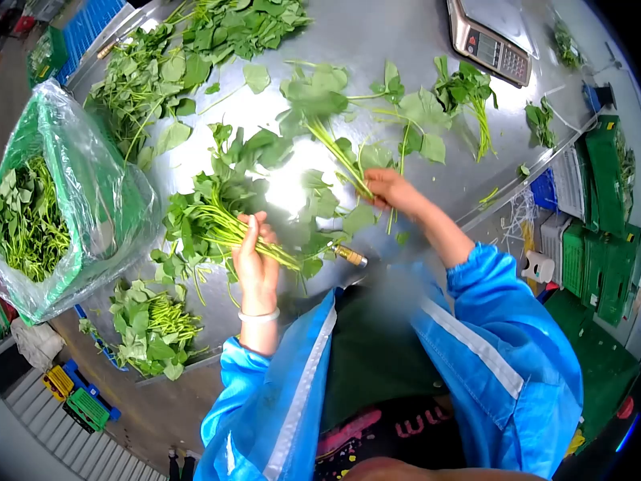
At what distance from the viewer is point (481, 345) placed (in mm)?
177

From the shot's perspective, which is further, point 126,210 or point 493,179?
point 493,179

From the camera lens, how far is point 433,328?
0.23 meters

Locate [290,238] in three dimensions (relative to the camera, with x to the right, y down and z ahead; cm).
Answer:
(-7.0, -0.6, 57.0)

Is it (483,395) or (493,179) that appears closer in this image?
(483,395)

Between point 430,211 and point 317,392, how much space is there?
1.000 ft

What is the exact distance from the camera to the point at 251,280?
1.222ft

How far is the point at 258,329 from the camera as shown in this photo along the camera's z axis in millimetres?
380

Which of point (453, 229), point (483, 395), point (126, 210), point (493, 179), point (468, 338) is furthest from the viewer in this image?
point (493, 179)

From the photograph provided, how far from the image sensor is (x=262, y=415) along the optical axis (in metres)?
0.23

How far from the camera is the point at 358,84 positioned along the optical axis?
19.84 inches

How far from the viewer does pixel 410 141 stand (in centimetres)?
53.8

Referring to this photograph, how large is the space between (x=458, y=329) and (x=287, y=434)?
0.648 feet

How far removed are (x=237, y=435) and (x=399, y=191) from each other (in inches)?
16.07

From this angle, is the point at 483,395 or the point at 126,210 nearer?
the point at 483,395

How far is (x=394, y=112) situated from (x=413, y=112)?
0.05 meters

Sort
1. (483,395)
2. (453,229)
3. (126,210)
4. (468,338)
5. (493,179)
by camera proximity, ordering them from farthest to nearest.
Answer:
(493,179) → (126,210) → (453,229) → (468,338) → (483,395)

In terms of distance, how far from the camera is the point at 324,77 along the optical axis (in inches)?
19.42

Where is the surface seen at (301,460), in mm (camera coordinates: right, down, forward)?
(-10, 198, 155)

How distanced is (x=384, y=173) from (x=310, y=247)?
0.853 ft

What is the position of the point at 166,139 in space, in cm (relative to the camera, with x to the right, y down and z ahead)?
(-37.8, -26.1, 49.2)

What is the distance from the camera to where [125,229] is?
378mm

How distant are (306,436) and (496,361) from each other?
185 mm
